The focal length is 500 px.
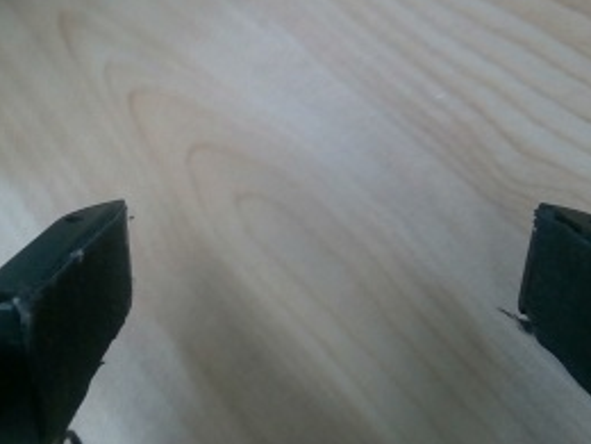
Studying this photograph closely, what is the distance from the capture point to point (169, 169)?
13.9 cm

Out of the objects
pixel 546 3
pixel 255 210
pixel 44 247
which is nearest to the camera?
pixel 44 247

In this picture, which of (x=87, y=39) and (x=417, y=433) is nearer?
(x=417, y=433)

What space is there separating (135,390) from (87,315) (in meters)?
0.046

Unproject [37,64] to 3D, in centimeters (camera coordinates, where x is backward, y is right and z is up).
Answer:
(-15.7, -8.5, 5.2)

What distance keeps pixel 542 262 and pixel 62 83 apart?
0.144 m

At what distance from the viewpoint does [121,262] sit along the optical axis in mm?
91

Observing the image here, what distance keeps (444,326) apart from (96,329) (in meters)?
0.078

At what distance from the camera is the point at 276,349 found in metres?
0.118

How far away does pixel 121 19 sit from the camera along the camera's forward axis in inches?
6.39

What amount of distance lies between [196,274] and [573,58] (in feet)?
0.408

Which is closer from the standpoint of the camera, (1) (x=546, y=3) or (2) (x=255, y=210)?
(2) (x=255, y=210)

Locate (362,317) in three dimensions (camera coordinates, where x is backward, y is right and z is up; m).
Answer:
(-0.120, 0.016, -0.023)

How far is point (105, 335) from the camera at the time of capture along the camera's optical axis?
8.4 cm

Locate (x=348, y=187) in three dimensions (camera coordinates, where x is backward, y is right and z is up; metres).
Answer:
(-0.133, 0.014, 0.009)

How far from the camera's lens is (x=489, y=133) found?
0.450ft

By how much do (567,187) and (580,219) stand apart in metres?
0.051

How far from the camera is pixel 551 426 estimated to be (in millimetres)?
109

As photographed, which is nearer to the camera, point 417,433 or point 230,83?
point 417,433

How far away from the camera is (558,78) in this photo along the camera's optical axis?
0.143m

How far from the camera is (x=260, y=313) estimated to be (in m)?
0.122

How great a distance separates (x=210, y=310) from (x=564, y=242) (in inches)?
3.10

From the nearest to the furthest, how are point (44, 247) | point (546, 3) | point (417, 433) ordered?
point (44, 247) → point (417, 433) → point (546, 3)
